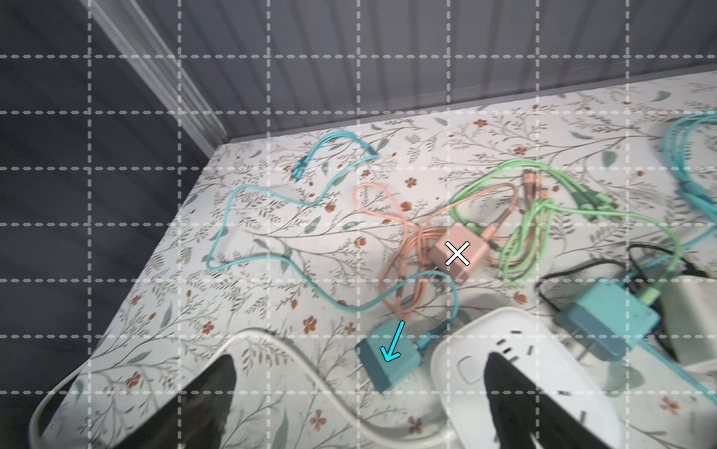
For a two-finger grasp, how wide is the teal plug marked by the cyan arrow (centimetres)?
4.4
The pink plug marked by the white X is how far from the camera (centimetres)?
24.4
